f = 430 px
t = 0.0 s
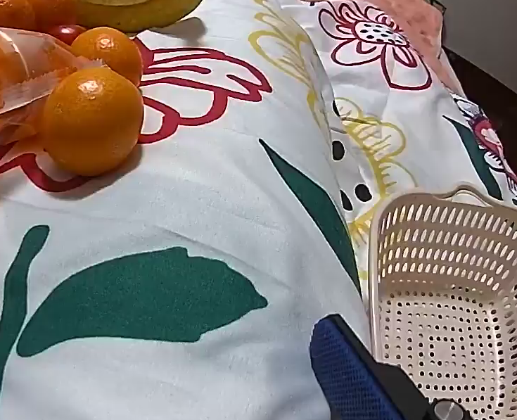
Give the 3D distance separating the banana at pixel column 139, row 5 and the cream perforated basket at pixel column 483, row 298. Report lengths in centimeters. 34.2 centimeters
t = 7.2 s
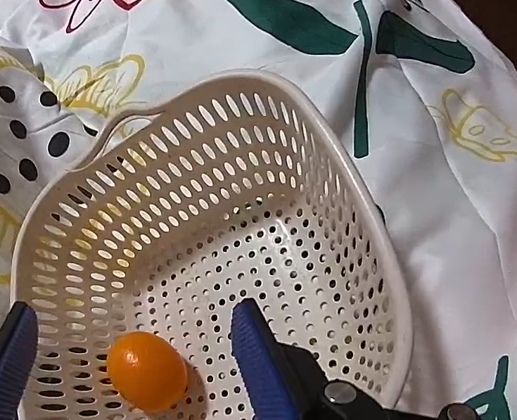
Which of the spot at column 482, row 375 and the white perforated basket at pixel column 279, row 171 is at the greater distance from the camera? the white perforated basket at pixel column 279, row 171
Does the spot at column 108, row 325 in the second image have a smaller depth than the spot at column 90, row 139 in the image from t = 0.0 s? no
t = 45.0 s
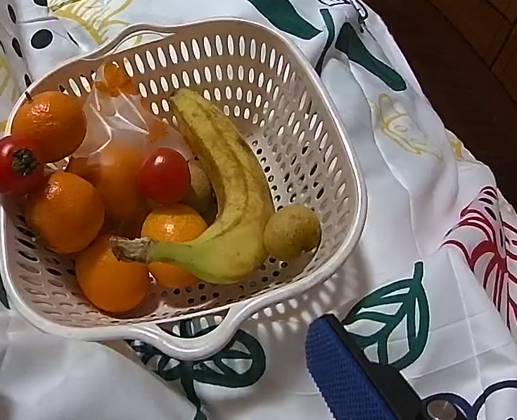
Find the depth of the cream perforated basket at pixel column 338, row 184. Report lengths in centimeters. 19.9 centimeters
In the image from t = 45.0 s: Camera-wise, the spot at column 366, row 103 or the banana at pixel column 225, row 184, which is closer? the banana at pixel column 225, row 184
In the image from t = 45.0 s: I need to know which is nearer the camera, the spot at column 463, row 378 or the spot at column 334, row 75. the spot at column 463, row 378
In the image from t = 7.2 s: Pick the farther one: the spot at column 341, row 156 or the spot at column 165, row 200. the spot at column 165, row 200
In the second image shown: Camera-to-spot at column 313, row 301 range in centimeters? 20.4 centimeters
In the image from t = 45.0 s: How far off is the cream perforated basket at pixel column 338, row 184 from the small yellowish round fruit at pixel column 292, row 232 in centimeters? 3.1 centimeters
